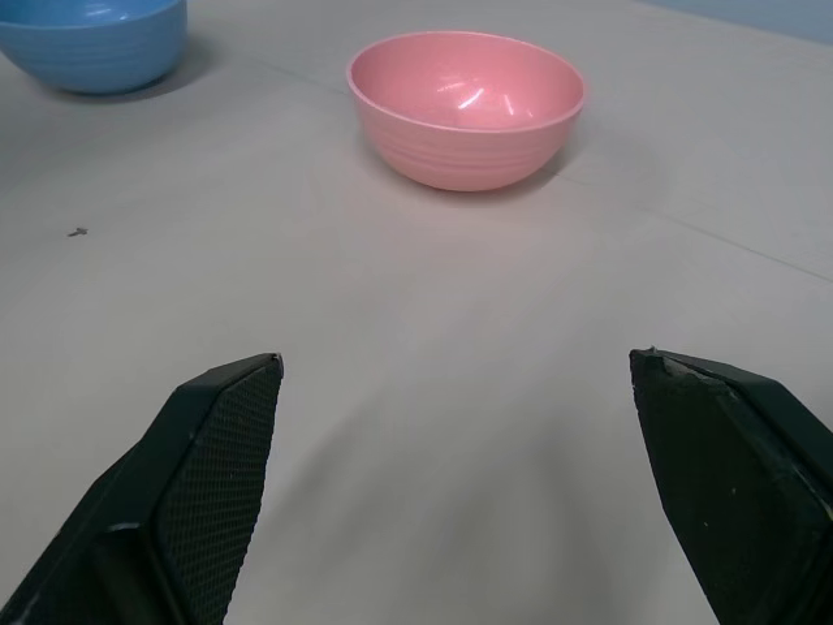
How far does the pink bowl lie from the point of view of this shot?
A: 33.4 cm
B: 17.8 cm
A
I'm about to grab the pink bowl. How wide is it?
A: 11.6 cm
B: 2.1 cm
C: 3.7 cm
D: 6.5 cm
A
